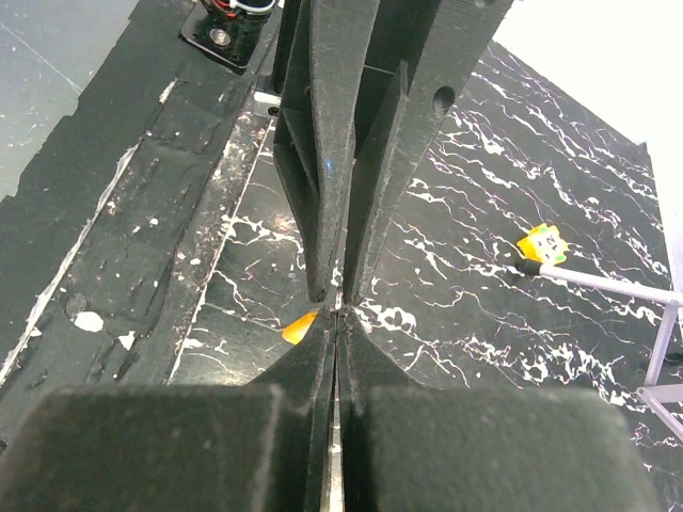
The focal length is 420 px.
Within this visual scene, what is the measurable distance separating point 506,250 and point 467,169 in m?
0.12

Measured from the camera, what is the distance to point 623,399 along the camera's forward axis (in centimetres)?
53.5

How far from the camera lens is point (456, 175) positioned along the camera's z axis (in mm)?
529

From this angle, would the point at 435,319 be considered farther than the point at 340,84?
Yes

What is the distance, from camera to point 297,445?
0.05 meters

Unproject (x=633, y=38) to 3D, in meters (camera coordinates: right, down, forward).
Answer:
(0.487, -0.370, 0.692)

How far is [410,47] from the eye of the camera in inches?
5.50

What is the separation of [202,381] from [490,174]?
17.51 inches

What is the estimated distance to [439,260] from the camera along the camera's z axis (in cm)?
46.6

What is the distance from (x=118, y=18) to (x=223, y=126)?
13.4 cm

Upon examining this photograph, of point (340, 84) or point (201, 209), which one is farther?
point (201, 209)

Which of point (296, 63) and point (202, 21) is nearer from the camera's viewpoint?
point (296, 63)

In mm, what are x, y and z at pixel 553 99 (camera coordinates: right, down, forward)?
(365, -277, 716)

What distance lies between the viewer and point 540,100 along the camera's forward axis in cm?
69.5

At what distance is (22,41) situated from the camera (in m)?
0.34

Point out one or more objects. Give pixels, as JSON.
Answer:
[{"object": "orange key", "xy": [300, 325]}]

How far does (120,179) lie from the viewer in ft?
1.11

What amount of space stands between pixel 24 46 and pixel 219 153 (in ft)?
0.56
